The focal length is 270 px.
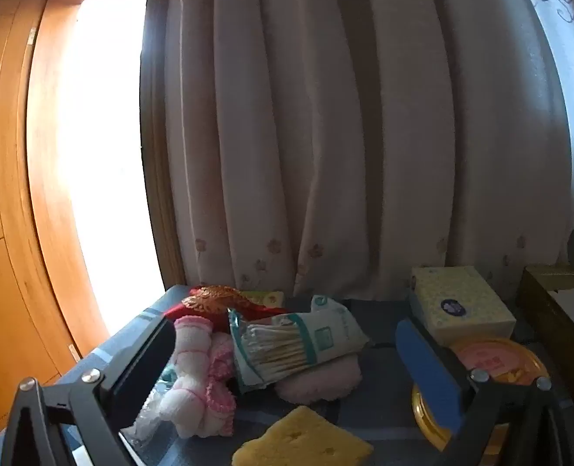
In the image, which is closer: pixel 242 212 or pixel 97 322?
pixel 242 212

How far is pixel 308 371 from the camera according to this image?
18.7 centimetres

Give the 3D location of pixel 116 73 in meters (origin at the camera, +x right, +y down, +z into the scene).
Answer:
(-0.476, -0.455, 0.536)

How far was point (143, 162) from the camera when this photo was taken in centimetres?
40.9

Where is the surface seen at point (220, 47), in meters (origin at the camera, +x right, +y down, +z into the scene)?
(-0.077, -0.218, 0.251)

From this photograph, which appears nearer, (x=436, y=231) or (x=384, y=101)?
(x=384, y=101)

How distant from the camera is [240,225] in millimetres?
337

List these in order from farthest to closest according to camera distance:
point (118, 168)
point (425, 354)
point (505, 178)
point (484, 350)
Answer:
1. point (118, 168)
2. point (505, 178)
3. point (484, 350)
4. point (425, 354)

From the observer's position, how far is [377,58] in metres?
0.242

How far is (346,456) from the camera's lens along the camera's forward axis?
10.6cm

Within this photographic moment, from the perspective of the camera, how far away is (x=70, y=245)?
33.63 inches

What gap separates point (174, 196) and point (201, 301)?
0.811 feet

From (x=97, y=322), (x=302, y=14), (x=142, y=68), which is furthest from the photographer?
(x=97, y=322)

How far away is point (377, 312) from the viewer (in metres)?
0.303

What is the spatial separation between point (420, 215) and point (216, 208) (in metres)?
0.253

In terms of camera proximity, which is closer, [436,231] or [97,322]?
[436,231]

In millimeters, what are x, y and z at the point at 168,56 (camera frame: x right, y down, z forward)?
(-195, -295, 340)

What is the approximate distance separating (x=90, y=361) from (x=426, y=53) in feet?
1.658

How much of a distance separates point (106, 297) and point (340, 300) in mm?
1139

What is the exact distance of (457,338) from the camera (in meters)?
0.186

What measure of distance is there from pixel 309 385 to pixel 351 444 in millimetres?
69

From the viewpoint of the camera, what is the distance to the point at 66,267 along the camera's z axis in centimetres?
82.8

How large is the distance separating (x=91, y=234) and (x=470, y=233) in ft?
3.973
